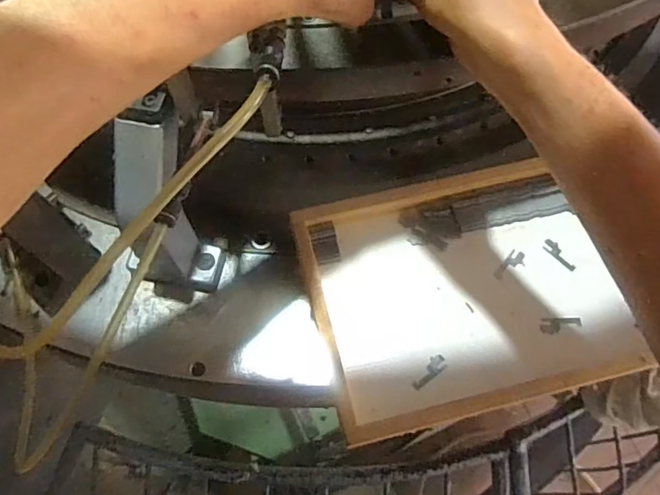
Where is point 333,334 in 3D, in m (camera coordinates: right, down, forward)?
(0.003, 0.071, 0.430)

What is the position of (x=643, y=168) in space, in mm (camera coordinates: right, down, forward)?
(148, -37, 249)

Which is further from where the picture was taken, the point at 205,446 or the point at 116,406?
the point at 205,446

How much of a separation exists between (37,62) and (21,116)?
0.022 metres

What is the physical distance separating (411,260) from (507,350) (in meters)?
0.111

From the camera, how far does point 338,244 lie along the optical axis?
469 mm

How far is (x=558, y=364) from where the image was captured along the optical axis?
0.426 meters

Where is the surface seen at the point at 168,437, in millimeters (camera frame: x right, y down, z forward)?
(-467, 550, 1518)

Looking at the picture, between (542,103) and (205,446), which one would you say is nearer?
(542,103)

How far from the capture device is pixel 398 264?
0.472m

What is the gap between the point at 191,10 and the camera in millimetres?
225

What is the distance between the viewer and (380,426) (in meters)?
0.399

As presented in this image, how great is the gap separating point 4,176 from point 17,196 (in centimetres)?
1.5

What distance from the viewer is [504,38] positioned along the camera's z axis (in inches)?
10.42

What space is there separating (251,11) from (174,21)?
0.038m

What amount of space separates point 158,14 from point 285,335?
342 millimetres

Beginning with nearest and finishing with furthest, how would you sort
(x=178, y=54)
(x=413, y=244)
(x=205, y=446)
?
(x=178, y=54) → (x=413, y=244) → (x=205, y=446)

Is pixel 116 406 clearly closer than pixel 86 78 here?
No

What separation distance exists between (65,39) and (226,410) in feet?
3.914

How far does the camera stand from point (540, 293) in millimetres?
459

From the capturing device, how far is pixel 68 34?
0.205 meters

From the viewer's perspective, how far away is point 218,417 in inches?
50.51

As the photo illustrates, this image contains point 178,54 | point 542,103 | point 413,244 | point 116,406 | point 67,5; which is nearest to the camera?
point 67,5
